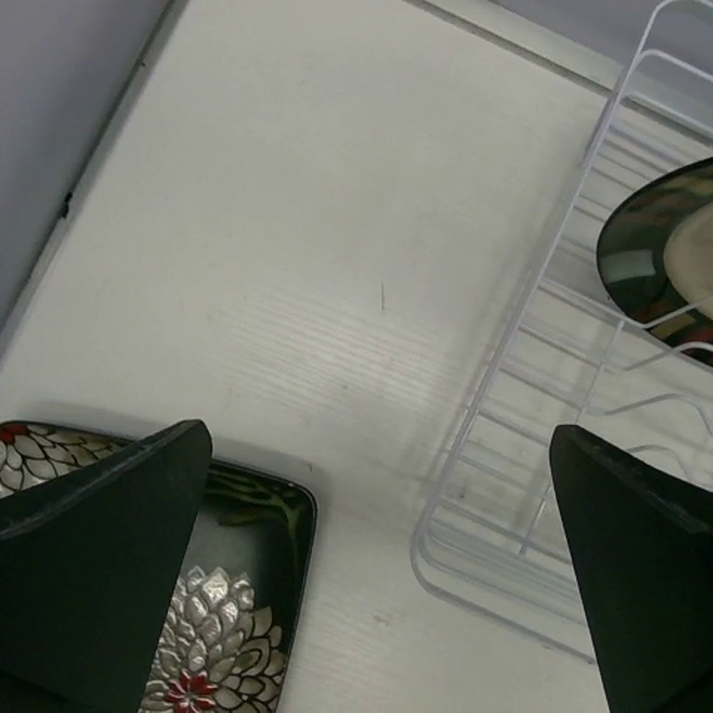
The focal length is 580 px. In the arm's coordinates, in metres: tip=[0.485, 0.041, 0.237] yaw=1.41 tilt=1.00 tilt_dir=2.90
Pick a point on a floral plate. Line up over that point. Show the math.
Floral plate: at (216, 640)
Where the gripper would land: (352, 432)
Offset right in the picture ≈ -0.078 m
Offset up in the picture ≈ -0.121 m
Picture right, in the arm's axes = (cos(yaw), sin(yaw)) = (cos(1.41), sin(1.41)) = (0.160, 0.987)
Picture up, in the arm's axes = (-sin(yaw), cos(yaw)) = (-0.987, 0.160)
Move = offset right × picture right + offset up × picture up = -0.078 × (0.160, 0.987) + (-0.121) × (-0.987, 0.160) = (0.107, -0.096) m
Target = tip + move = (0.485, 0.041) + (0.107, -0.096) = (0.592, -0.055) m
Length of the move = √(0.107² + (-0.096)²) = 0.144 m
Lined up before the move (within 0.02 m)? 0.144 ≥ 0.02, so no
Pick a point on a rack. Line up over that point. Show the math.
Rack: at (526, 492)
Where the gripper would land: (352, 432)
Offset right in the picture ≈ 0.109 m
Offset up in the picture ≈ -0.037 m
Picture right, in the arm's axes = (cos(yaw), sin(yaw)) = (cos(1.41), sin(1.41)) = (0.160, 0.987)
Picture up, in the arm's axes = (-sin(yaw), cos(yaw)) = (-0.987, 0.160)
Move = offset right × picture right + offset up × picture up = 0.109 × (0.160, 0.987) + (-0.037) × (-0.987, 0.160) = (0.054, 0.102) m
Target = tip + move = (0.485, 0.041) + (0.054, 0.102) = (0.539, 0.143) m
Length of the move = √(0.054² + 0.102²) = 0.115 m
Lined up before the move (within 0.02 m)? 0.115 ≥ 0.02, so no
